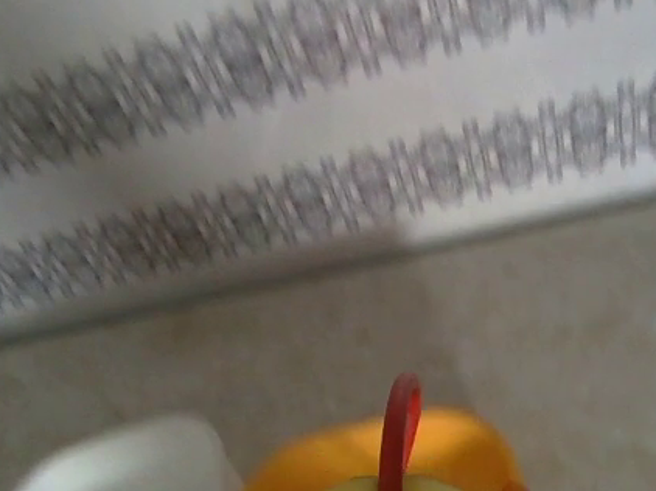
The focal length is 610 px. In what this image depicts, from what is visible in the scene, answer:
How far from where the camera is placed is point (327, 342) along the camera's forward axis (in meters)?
0.507

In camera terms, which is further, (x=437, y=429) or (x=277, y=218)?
(x=277, y=218)

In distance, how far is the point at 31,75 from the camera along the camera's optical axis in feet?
1.560

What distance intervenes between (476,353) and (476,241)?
122 mm

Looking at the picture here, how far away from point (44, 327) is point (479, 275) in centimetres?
45.5

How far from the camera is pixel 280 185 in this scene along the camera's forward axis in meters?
0.528

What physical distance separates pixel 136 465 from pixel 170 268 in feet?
0.743

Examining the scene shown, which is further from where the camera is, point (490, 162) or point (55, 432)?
point (55, 432)

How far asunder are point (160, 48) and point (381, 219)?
0.223m

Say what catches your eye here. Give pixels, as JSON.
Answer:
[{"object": "red cable", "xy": [397, 435]}]

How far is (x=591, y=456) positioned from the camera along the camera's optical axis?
0.358 meters

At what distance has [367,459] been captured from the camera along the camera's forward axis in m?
0.369

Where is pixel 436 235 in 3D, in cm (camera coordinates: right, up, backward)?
(9.9, 0.9, -55.0)

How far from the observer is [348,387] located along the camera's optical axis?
465 mm

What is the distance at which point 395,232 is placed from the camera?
0.552 meters

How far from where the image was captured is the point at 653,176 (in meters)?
0.494

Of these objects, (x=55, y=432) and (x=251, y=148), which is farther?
(x=55, y=432)

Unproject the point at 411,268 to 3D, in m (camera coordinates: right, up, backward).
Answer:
(0.074, -0.020, -0.536)
